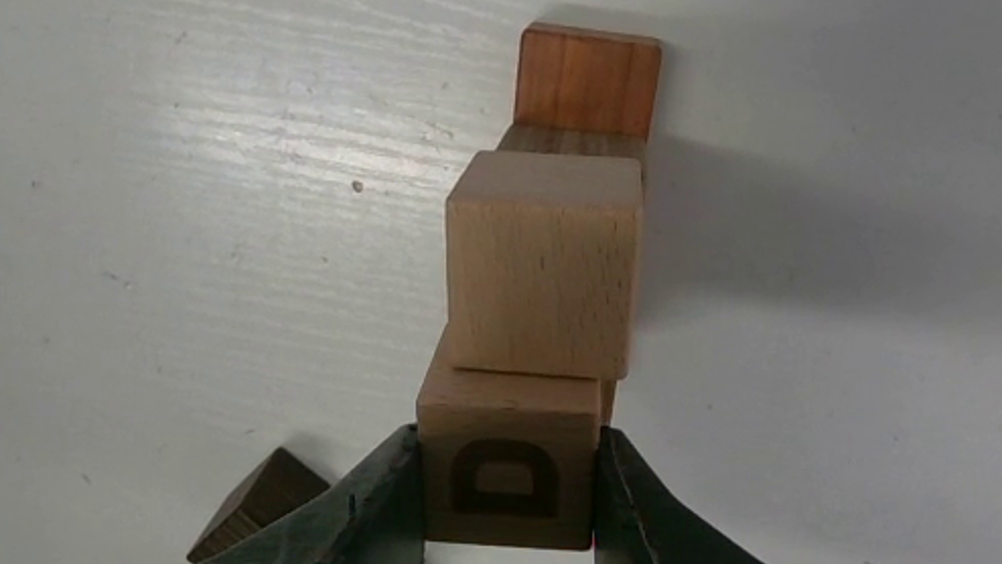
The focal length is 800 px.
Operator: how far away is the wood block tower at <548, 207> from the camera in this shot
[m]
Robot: 0.118
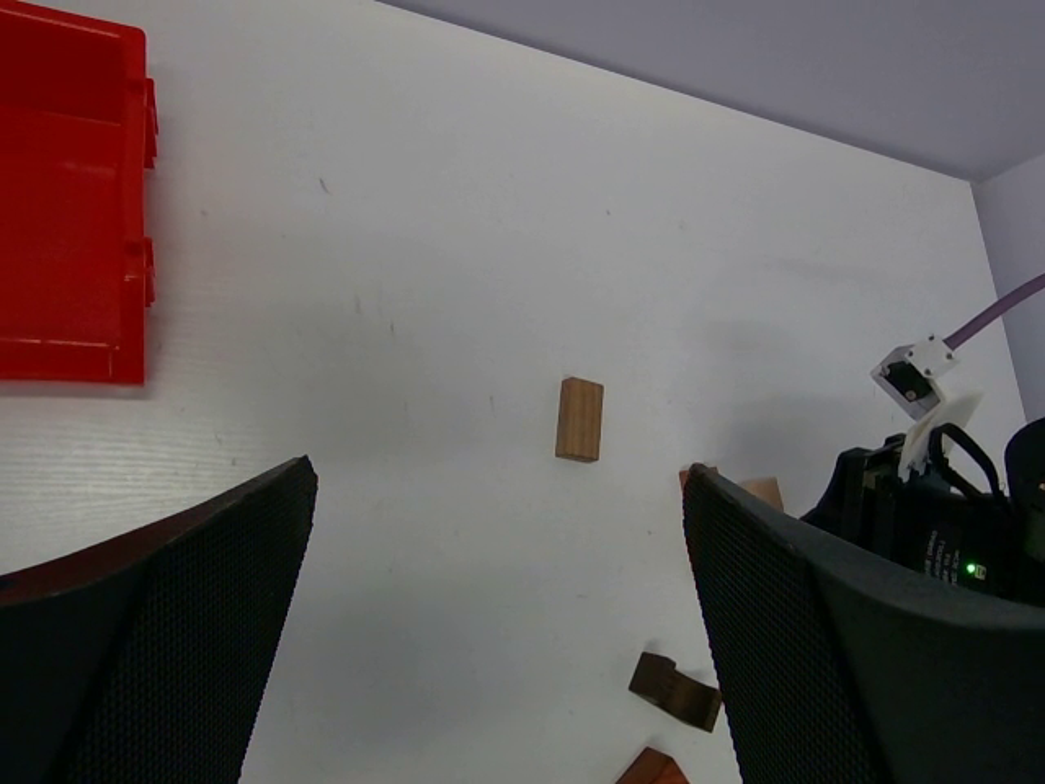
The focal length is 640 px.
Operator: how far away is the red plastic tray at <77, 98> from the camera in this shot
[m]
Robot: 0.365
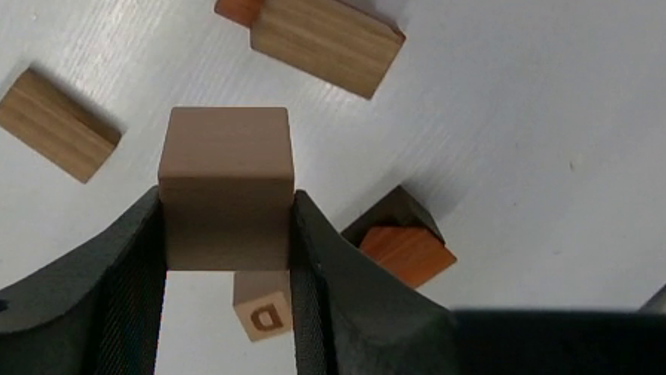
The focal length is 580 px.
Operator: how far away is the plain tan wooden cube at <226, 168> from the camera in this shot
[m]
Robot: 0.130
